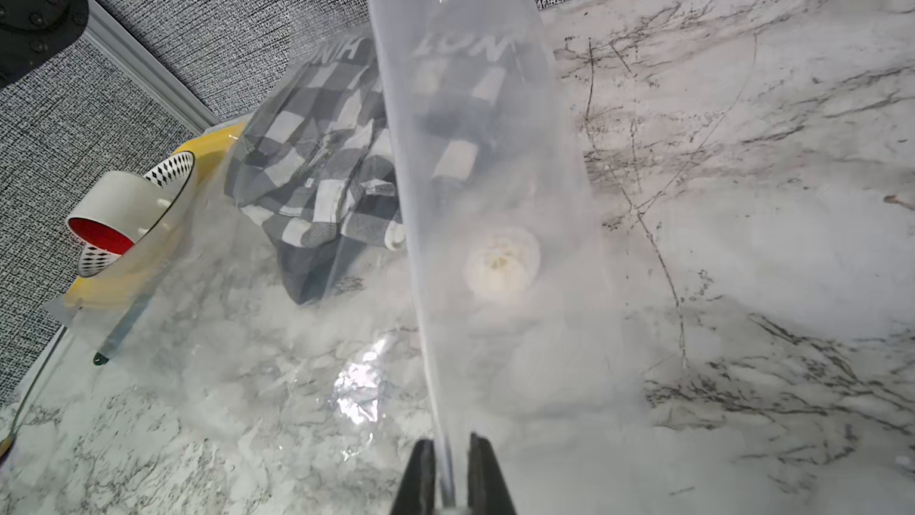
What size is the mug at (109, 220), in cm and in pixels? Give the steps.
Actual size ≈ 11.1 cm
Endpoints: (90, 244), (146, 178)
Size in the image = √((146 - 90)² + (244 - 178)²) = 87 px
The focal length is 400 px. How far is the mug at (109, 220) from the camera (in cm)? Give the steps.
Depth = focal length · actual size / size in the image = 400 · 11.1 / 87 = 51.0 cm
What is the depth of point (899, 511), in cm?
14.3
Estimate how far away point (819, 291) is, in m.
0.188
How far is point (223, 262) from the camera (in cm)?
45.8
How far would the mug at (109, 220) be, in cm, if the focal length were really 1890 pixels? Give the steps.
Depth = focal length · actual size / size in the image = 1890 · 11.1 / 87 = 241.1 cm
